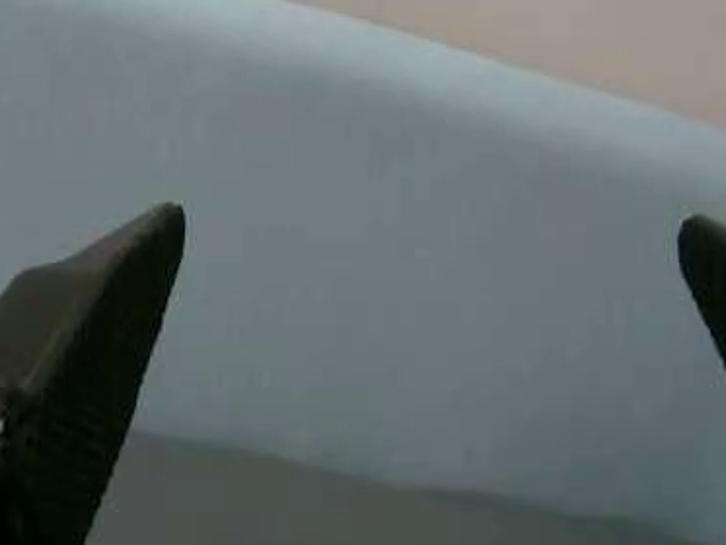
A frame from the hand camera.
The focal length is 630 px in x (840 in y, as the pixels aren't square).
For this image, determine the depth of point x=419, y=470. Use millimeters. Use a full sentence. Along the camera's viewing axis, point x=419, y=470 is 736 mm out.
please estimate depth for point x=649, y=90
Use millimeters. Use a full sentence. Seen from the camera, point x=649, y=90 lies at a depth of 760 mm.
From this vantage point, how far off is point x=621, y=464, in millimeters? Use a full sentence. The camera is separated from point x=621, y=464 by 757 mm.
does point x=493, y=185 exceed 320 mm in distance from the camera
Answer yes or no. Yes.
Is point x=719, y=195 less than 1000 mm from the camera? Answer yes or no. Yes.
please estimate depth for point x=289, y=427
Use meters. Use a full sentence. The estimated depth of point x=289, y=427 from the camera is 0.71 m.
